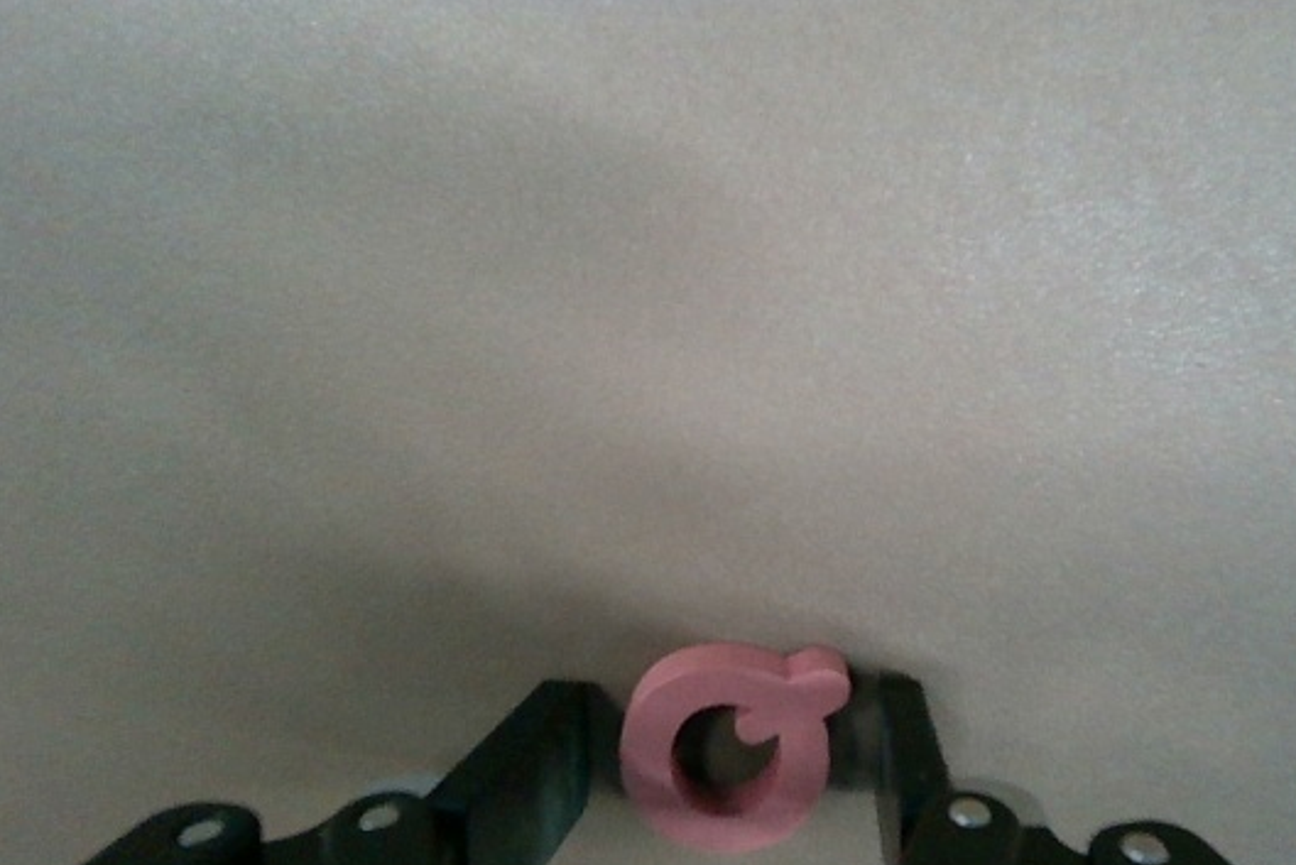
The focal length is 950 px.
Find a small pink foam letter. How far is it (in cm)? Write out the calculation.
Location: (782, 694)
Endpoints: (620, 744), (826, 751)
Size in the image = sqrt((826 - 620)^2 + (751 - 744)^2) = 206 px
Actual size ≈ 3.2 cm
Depth = focal length * actual size / size in the image = 950 * 3.2 / 206 = 14.8 cm
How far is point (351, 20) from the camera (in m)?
0.13
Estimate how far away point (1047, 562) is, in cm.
15.1
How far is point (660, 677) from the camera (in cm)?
14.4
